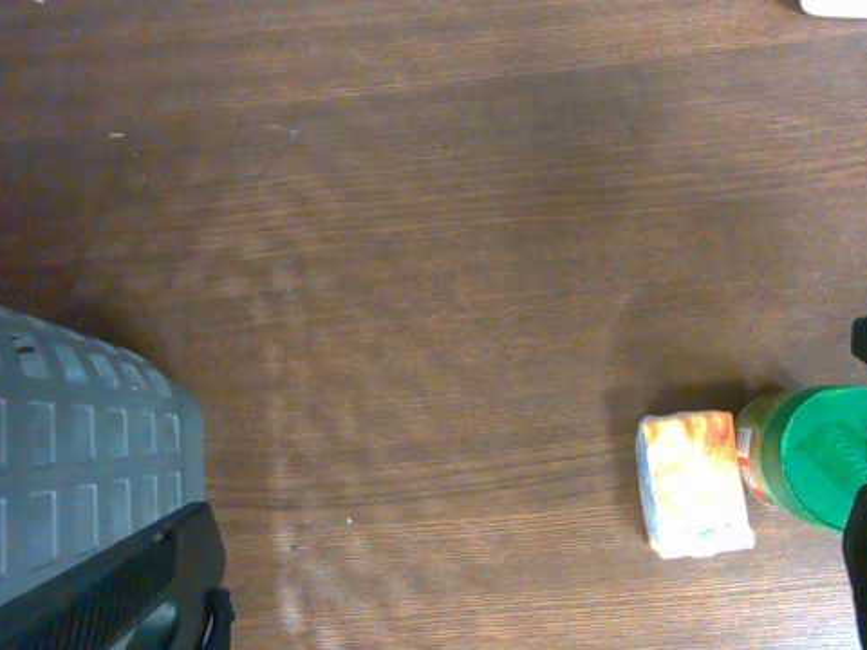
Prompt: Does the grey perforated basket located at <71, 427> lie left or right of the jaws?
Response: Left

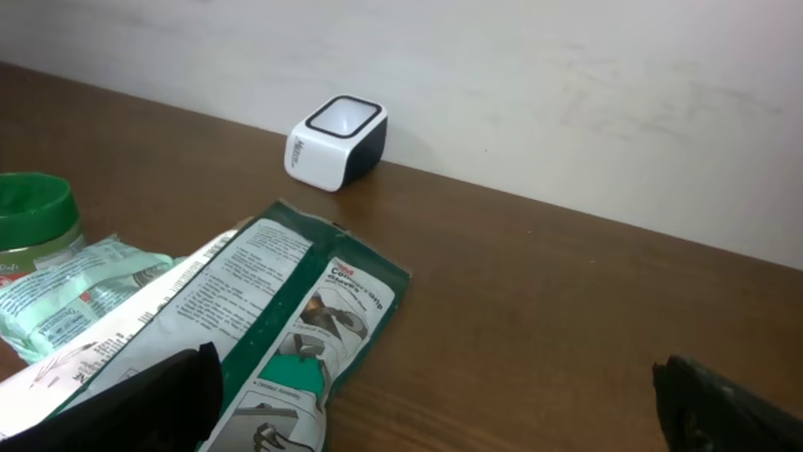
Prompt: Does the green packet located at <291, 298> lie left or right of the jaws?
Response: Left

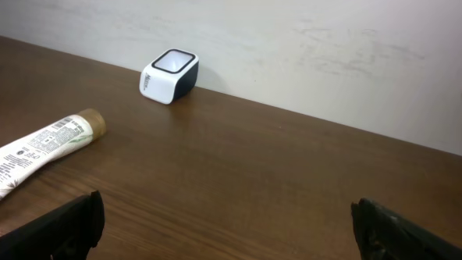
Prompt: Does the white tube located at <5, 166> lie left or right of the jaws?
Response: Left

